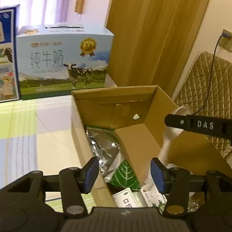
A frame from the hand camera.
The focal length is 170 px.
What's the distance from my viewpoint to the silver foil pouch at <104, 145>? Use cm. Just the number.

34.9

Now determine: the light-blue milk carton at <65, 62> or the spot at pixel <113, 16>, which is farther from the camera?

spot at pixel <113, 16>

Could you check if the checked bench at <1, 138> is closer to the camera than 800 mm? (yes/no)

Yes.

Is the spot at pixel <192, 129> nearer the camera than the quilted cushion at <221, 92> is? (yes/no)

Yes.

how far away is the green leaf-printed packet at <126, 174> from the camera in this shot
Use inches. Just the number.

11.6

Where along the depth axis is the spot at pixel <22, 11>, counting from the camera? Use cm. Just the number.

95.7

